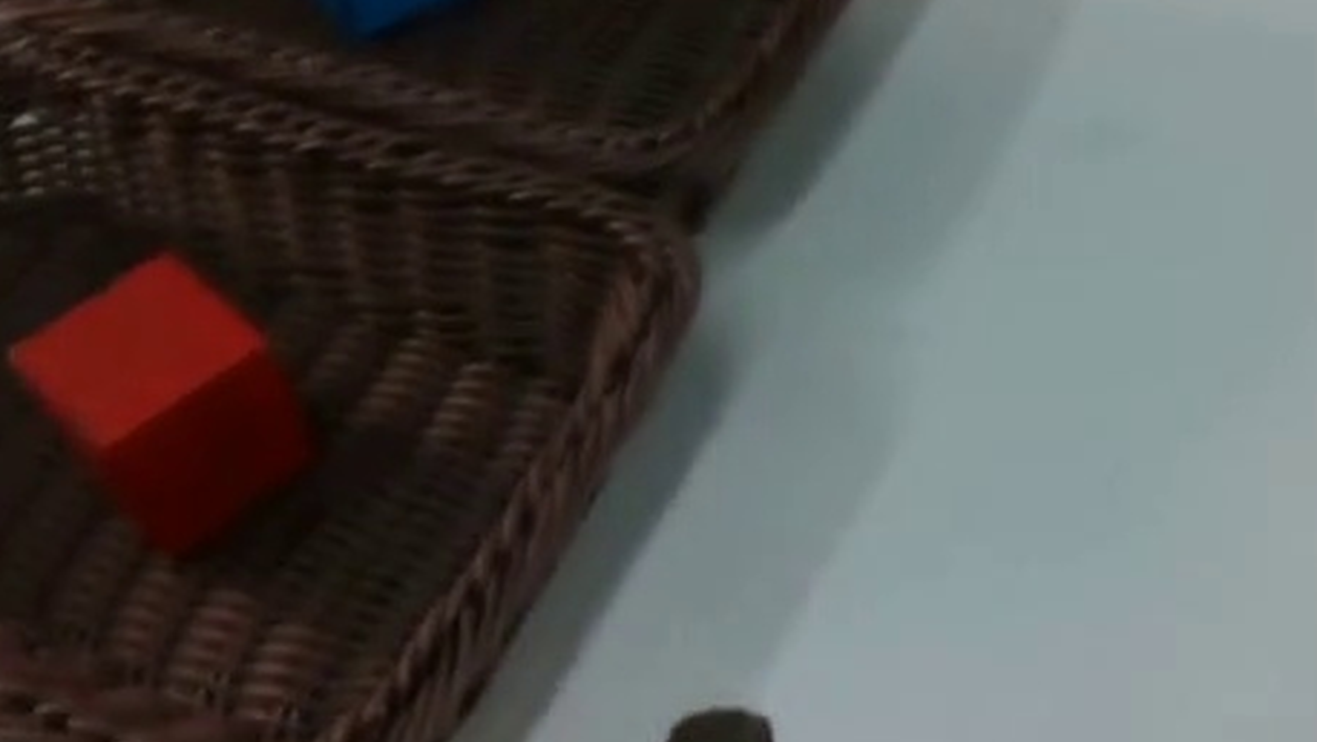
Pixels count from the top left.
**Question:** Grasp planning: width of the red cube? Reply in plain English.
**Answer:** The red cube: about 2.0 inches.

